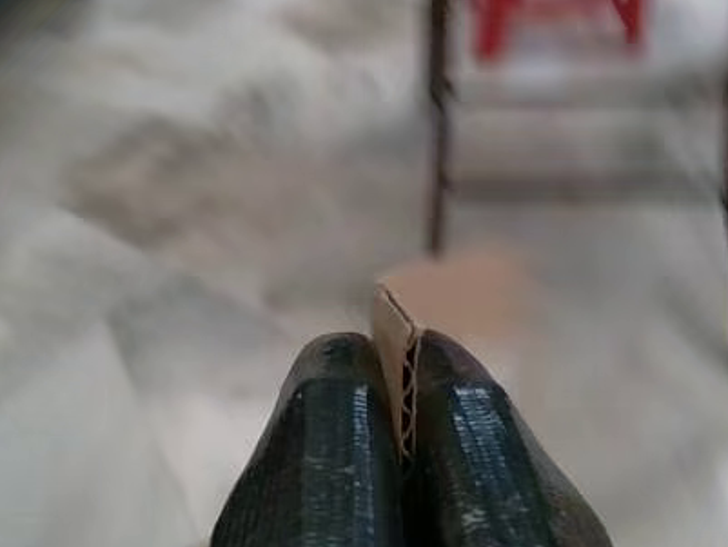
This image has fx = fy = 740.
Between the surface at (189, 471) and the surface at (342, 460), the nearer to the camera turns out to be the surface at (342, 460).
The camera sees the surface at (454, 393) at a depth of 7.1 cm.
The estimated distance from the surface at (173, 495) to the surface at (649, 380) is 63.1 cm.
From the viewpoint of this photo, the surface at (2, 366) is 105.5 cm away.
